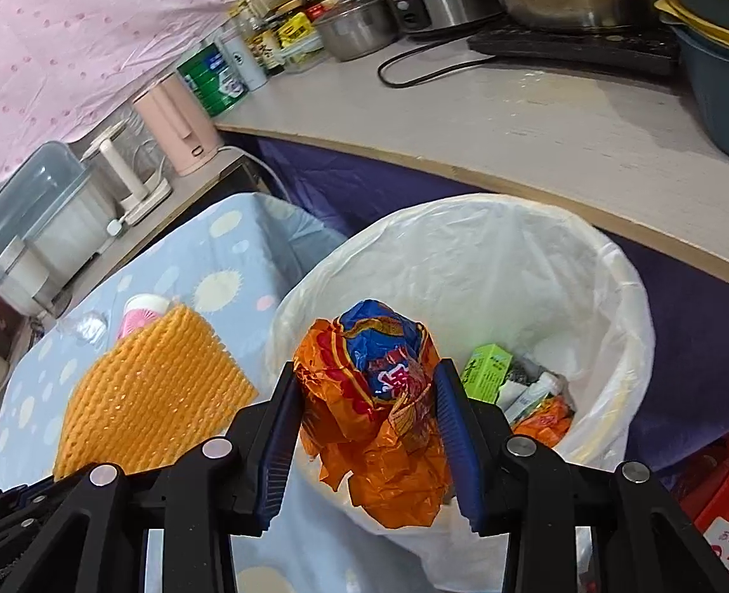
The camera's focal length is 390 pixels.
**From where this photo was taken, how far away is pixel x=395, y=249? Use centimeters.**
33.7 cm

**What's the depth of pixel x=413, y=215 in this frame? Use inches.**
12.6 in

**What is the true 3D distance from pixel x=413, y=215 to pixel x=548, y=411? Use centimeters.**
20.5 cm

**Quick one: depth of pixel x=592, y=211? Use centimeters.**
22.8 cm

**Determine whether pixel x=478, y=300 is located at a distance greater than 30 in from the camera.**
no

